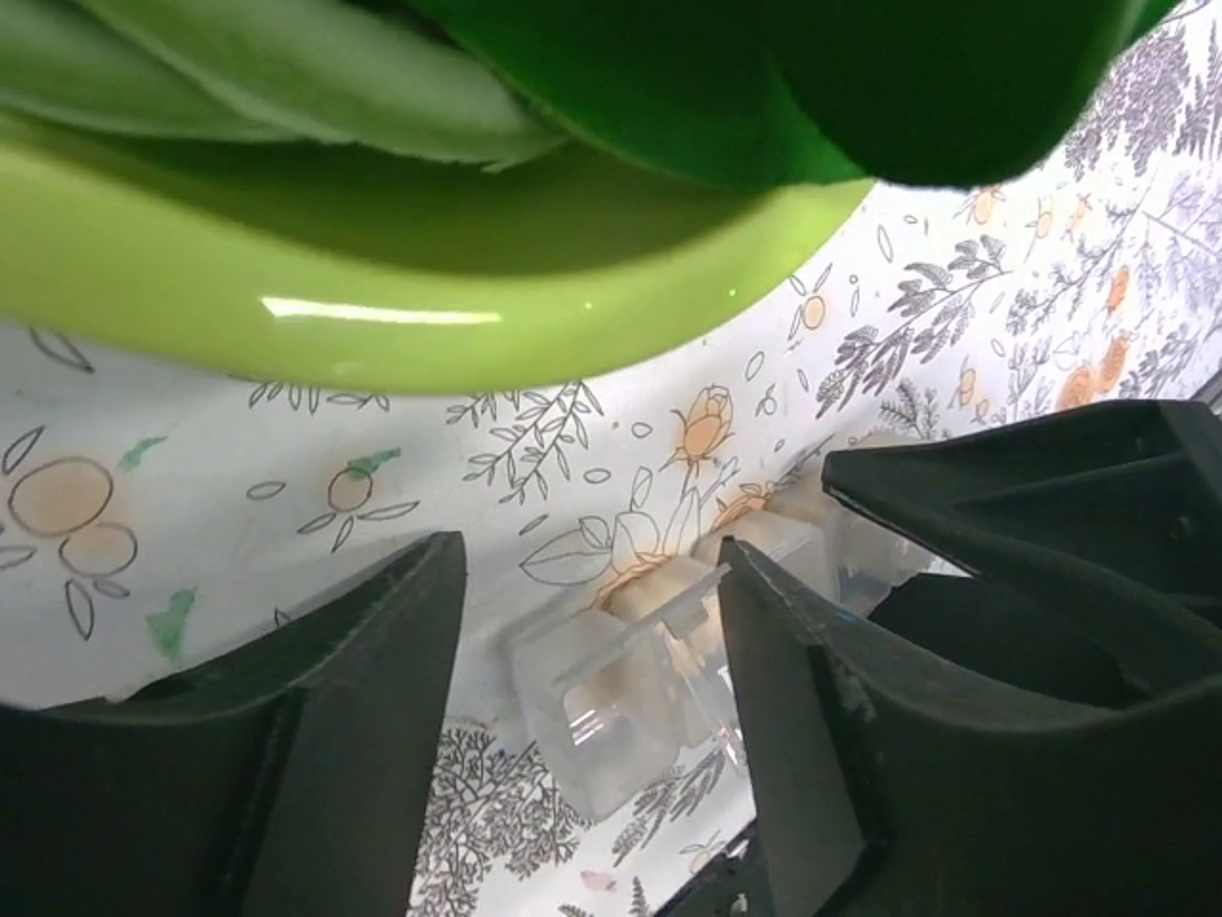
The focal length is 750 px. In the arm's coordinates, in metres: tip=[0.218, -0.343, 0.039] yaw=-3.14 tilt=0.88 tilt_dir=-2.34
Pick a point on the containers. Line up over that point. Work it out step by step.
Containers: pixel (610, 698)
Going straight down, the gripper lands at: (533, 528)
Gap right in the image ~ 0.016 m
Gap up in the image ~ -0.046 m
Image right, in the arm's axes = (cos(yaw), sin(yaw)) = (cos(-3.14), sin(-3.14)) = (-1.000, -0.002)
Image up, in the arm's axes = (-sin(yaw), cos(yaw)) = (0.002, -1.000)
Move = gap right * image right + gap up * image up = 0.016 * (-1.000, -0.002) + (-0.046) * (0.002, -1.000) = (-0.016, 0.046) m
Target = tip + move = (0.218, -0.343) + (-0.016, 0.046) = (0.202, -0.297) m
Distance to move = sqrt((-0.016)**2 + 0.046**2) = 0.049 m
Already lined up (within 0.02 m)? 0.049 >= 0.02, so no
